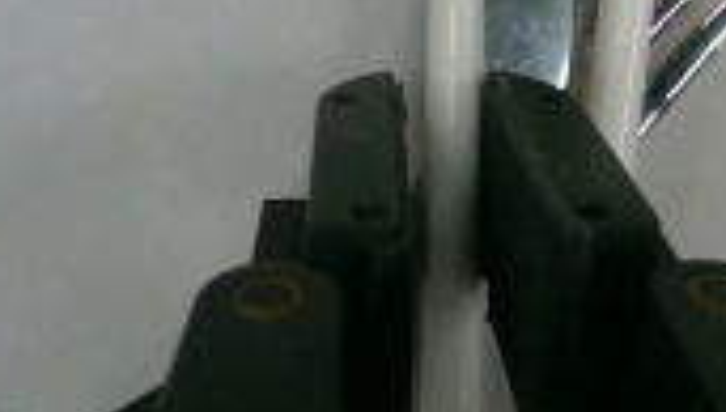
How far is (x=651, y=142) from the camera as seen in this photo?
12.1cm

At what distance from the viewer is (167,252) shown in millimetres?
118

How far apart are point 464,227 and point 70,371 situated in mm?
57

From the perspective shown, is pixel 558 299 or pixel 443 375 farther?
pixel 443 375

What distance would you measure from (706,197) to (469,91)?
1.75 inches

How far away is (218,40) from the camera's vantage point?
115mm

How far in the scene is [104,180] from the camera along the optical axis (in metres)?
0.12

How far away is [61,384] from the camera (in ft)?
0.39

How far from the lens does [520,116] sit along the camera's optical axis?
0.291ft

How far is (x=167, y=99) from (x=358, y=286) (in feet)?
0.18

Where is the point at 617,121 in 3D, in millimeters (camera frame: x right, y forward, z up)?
(28, 102, 10)

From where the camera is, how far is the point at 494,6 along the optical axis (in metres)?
0.10

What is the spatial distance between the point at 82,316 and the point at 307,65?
0.139 ft

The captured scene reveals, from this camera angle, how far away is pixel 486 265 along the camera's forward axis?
9.2 centimetres

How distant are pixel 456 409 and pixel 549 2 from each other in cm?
4.4

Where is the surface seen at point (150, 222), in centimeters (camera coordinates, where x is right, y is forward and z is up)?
(-2.7, 11.8, -0.2)

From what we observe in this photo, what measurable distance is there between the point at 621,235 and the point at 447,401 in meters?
0.03

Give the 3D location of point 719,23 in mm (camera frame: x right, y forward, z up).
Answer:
(47, 119, 24)

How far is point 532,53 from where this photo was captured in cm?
9.9
